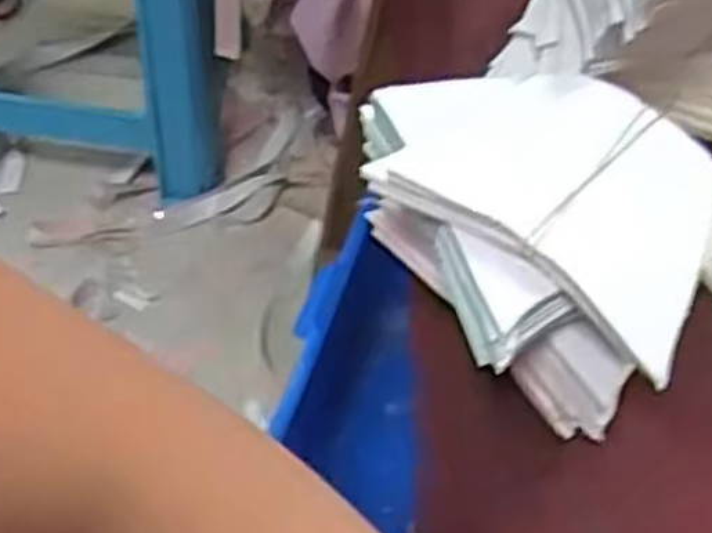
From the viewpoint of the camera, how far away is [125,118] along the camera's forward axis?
123.7 centimetres

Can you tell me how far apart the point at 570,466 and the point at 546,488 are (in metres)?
0.01

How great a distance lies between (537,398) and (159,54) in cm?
86.5

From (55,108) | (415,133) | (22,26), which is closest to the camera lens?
(415,133)

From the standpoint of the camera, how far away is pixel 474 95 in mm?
430

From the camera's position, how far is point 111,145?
1.28m

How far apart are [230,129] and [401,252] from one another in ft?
3.00

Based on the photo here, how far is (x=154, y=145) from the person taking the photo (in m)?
1.27

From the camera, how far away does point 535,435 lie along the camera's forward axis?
41.8 centimetres

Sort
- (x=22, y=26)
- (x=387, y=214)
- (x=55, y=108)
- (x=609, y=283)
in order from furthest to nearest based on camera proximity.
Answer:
(x=22, y=26), (x=55, y=108), (x=387, y=214), (x=609, y=283)

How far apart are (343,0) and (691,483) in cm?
68.0

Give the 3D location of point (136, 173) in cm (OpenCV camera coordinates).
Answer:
(-28.1, -11.9, 131.4)

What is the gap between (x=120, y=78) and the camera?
1457 mm

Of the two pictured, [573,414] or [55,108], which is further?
[55,108]

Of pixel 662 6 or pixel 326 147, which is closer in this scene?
pixel 662 6

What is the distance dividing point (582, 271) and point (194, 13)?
2.712 feet

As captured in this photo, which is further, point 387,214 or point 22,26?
point 22,26

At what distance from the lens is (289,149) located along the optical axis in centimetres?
136.0

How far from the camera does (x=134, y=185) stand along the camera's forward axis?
1317 mm

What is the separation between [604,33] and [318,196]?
0.86 metres

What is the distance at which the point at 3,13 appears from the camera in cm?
143.7

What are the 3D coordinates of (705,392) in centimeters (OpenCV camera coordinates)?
(14.6, 5.3, 44.0)

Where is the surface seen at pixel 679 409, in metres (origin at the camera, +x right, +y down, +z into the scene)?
(0.133, 0.059, 0.433)
